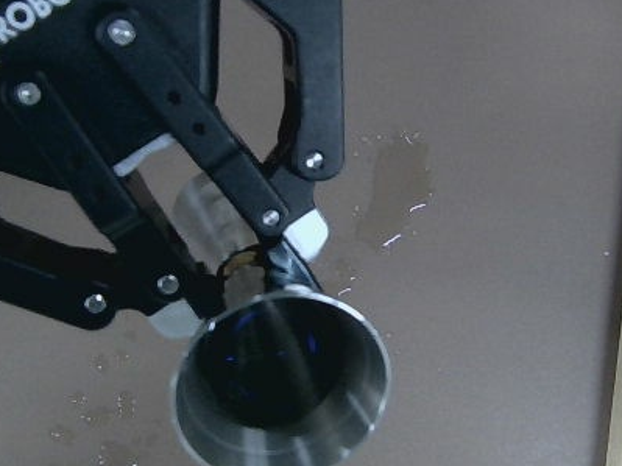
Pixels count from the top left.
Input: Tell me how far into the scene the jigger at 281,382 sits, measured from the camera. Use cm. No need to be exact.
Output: 18
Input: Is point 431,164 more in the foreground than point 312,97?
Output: No.
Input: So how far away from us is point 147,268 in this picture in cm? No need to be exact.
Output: 20
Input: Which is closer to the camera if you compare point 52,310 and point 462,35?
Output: point 52,310
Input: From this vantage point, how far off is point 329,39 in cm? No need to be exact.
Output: 18
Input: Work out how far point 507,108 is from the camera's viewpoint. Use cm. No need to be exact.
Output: 38
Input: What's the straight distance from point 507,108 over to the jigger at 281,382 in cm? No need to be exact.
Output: 26
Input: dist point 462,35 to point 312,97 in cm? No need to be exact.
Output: 22
